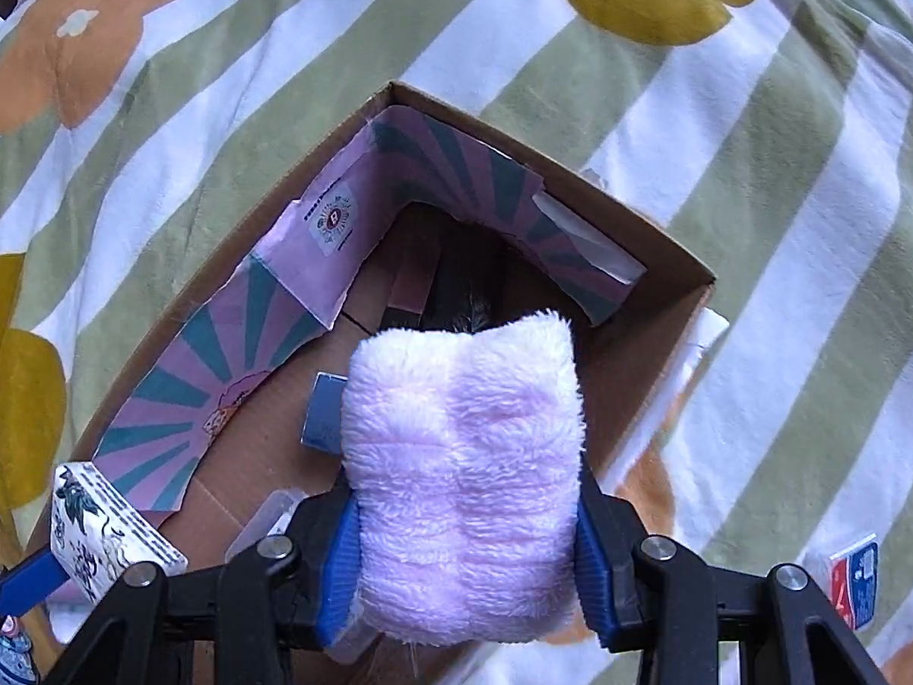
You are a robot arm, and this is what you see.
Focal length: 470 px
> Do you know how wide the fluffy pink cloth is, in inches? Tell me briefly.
Looks like 1.9 inches.
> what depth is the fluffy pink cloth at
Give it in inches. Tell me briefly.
Looks like 3.7 inches.
